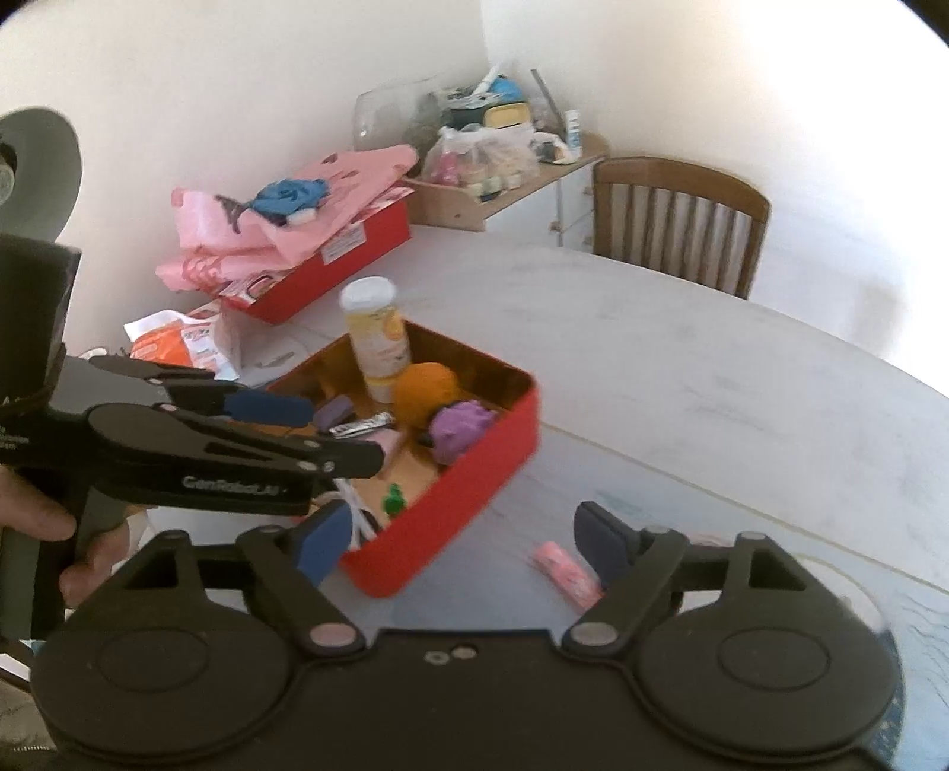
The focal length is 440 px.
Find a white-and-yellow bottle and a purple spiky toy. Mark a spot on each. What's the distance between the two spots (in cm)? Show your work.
White-and-yellow bottle: at (377, 337), depth ≈ 34.1 cm
Purple spiky toy: at (459, 426), depth ≈ 29.9 cm
Gap in the image plane ≈ 9.4 cm
Depth gap = 34.1 − 29.9 = 4.2 cm
Total distance = √(gap in the image plane² + depth gap²) = √(9.4² + 4.2²) = 10.3 cm
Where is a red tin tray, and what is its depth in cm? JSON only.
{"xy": [475, 475], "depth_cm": 28.3}
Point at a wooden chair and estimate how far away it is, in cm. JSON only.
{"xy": [675, 228], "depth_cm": 96.2}
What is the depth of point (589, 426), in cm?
35.4
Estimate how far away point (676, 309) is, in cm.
45.6
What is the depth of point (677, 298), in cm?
47.2
